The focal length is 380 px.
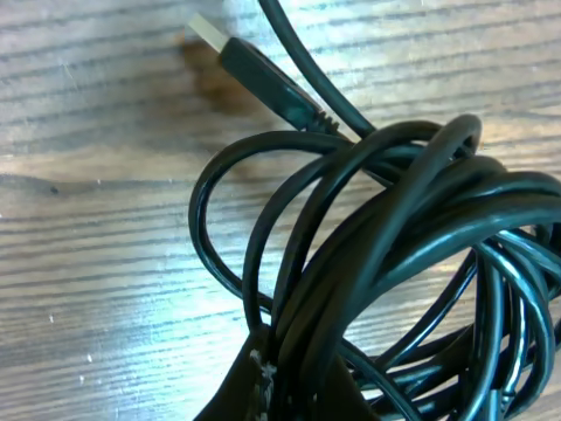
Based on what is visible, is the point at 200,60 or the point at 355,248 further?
the point at 200,60

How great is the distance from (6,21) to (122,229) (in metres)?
0.073

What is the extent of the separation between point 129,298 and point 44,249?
35 millimetres

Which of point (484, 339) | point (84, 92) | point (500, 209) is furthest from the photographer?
point (84, 92)

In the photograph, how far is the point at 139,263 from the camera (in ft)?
0.489

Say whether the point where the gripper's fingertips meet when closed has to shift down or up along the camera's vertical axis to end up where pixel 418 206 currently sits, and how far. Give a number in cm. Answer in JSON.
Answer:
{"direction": "up", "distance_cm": 3.5}

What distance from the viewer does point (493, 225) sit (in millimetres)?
73

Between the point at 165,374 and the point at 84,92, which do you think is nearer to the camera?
the point at 84,92

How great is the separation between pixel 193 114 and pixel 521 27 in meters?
0.131

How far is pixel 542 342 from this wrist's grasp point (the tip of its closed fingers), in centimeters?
6.6

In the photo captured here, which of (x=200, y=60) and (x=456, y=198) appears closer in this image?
(x=456, y=198)

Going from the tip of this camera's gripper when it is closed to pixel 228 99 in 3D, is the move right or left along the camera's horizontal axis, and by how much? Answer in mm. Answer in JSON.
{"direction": "left", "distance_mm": 22}

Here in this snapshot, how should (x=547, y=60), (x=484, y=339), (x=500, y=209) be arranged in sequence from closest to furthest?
(x=500, y=209), (x=484, y=339), (x=547, y=60)

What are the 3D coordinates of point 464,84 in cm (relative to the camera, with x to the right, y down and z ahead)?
(7.3, -5.0, 14.7)

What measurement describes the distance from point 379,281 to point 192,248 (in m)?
0.094

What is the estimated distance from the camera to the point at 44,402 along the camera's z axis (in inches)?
6.36

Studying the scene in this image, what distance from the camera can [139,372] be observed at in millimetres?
165

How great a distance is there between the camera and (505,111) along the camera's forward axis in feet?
0.505

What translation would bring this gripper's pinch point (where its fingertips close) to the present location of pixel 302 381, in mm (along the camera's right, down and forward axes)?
(1, 0, -20)

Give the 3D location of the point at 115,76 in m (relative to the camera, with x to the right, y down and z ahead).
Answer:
(-0.054, -0.044, 0.127)

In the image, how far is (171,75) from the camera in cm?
13.0

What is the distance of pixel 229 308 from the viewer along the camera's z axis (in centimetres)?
16.2

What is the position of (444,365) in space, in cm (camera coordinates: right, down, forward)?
(5.2, 4.9, 11.6)

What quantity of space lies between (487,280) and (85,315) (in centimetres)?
14.4

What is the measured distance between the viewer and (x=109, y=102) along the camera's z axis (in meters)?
0.129

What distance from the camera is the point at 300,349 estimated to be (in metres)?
0.078

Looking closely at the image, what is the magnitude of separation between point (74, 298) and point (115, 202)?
0.140ft
